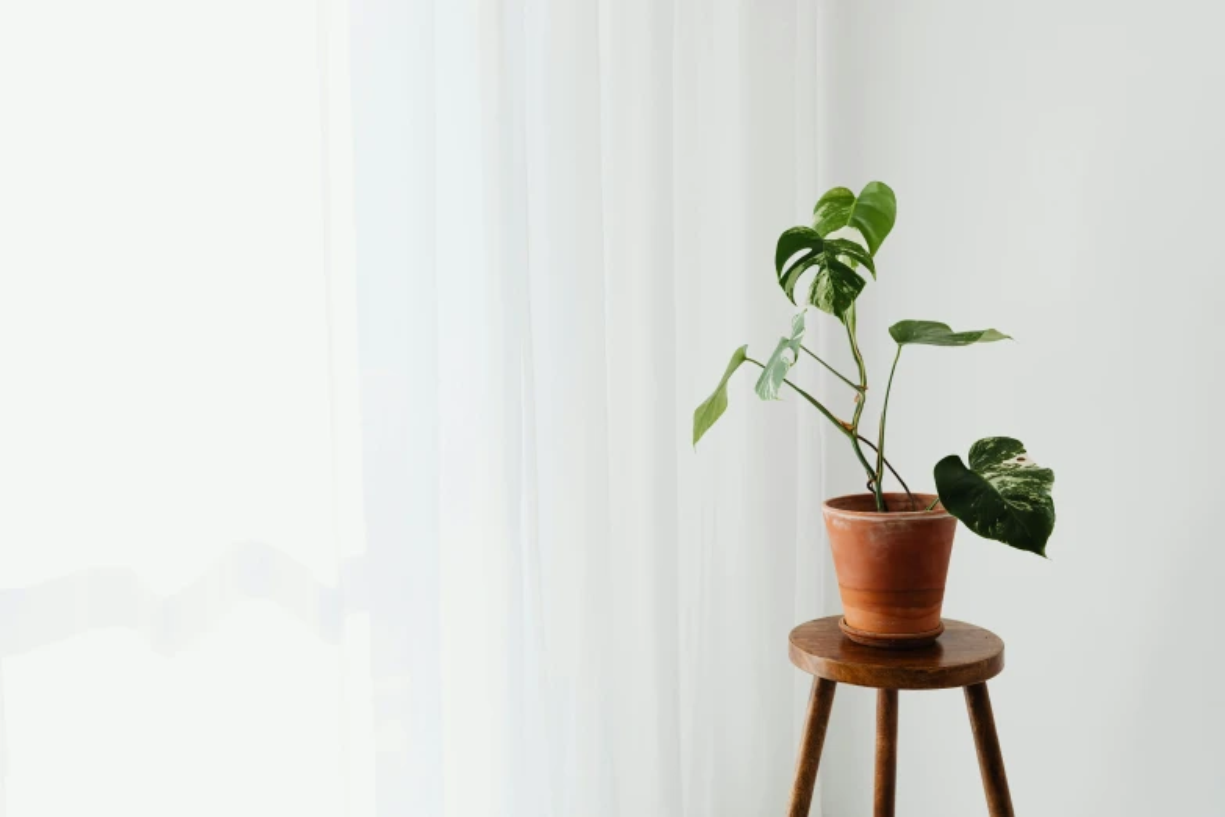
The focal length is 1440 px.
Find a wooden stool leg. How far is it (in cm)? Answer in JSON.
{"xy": [989, 752], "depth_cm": 173.0}
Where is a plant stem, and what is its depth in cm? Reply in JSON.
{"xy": [859, 407], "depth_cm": 180.2}
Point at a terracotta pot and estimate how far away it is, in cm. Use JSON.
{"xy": [890, 567], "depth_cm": 173.9}
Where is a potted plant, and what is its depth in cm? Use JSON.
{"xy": [897, 520], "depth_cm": 172.7}
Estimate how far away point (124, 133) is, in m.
1.65
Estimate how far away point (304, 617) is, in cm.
178.8
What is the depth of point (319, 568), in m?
1.80
